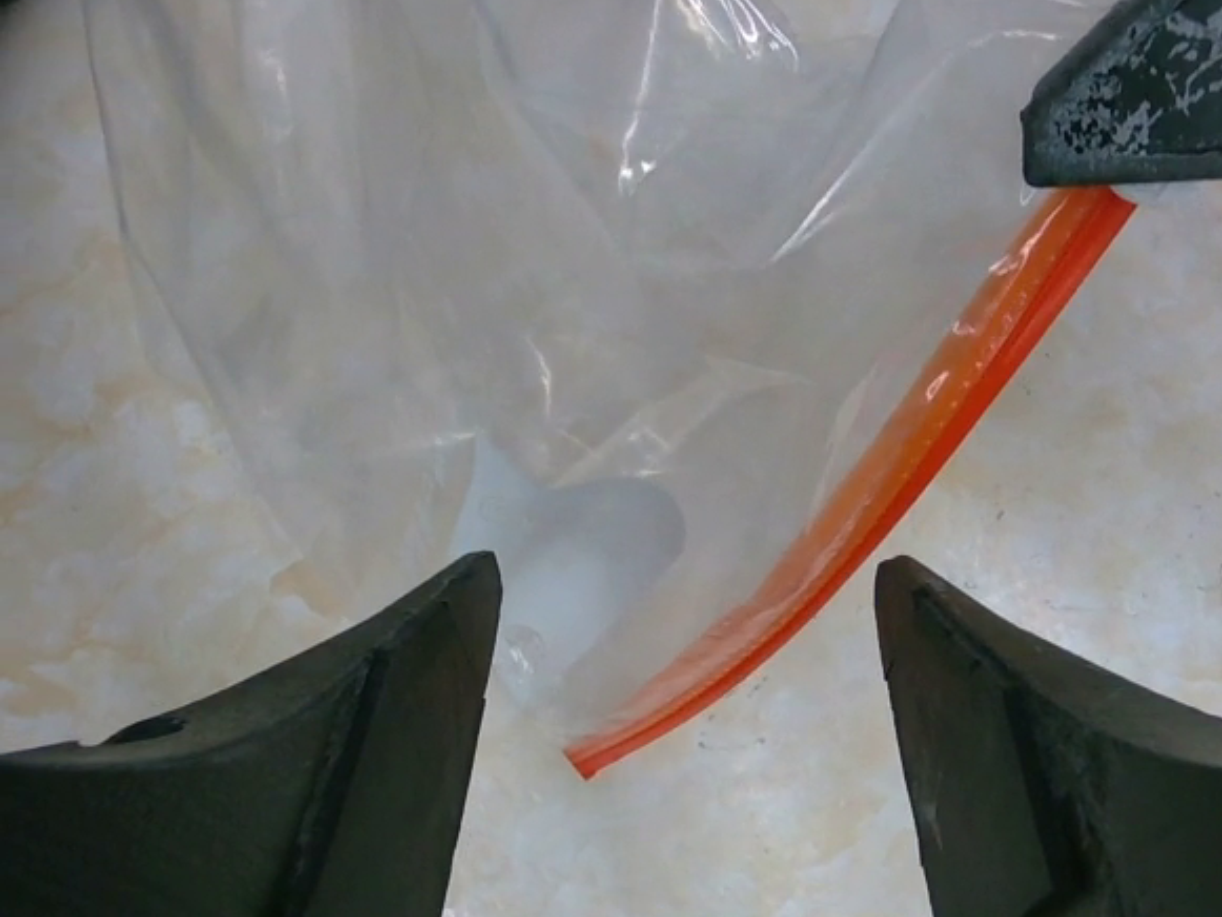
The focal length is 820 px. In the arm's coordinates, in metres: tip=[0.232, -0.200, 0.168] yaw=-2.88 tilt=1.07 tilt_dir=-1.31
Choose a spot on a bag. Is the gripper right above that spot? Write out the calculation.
Bag: pixel (573, 270)
Spot straight below the gripper: (697, 607)
Offset right in the image ≈ -0.047 m
Offset up in the image ≈ 0.129 m
Image right, in the arm's axes = (cos(yaw), sin(yaw)) = (cos(-2.88), sin(-2.88)) = (-0.966, -0.259)
Image up, in the arm's axes = (-sin(yaw), cos(yaw)) = (0.259, -0.966)
Move = offset right × image right + offset up × image up = -0.047 × (-0.966, -0.259) + 0.129 × (0.259, -0.966) = (0.079, -0.112) m
Goal = tip + move = (0.232, -0.200) + (0.079, -0.112) = (0.311, -0.312) m
Distance to move = √(0.079² + (-0.112)²) = 0.137 m
Lined up (within 0.02 m)? 0.137 ≥ 0.02, so no
